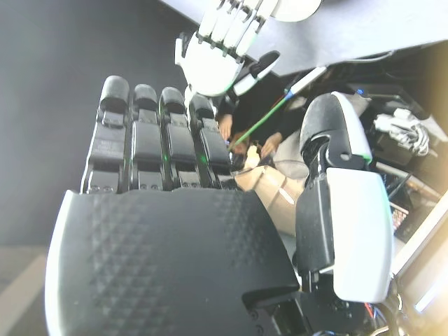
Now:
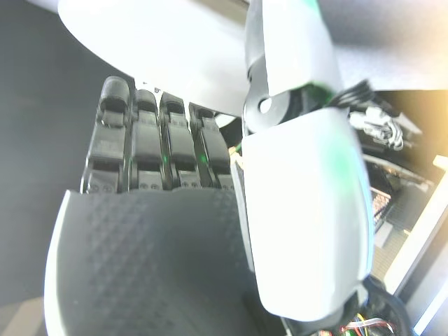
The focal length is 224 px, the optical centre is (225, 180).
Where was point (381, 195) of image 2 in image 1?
[399, 210]
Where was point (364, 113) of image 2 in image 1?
[392, 115]
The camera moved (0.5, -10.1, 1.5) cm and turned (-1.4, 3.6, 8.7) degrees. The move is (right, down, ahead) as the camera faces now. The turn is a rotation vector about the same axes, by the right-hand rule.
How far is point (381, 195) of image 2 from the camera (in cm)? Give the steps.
Same point in image 1: (399, 210)
Lens distortion: too large to triangulate
Depth by eye ≈ 140.6 cm
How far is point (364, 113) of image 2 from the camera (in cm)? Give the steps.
Same point in image 1: (392, 115)
Lens distortion: too large to triangulate
Depth by eye ≈ 84.6 cm
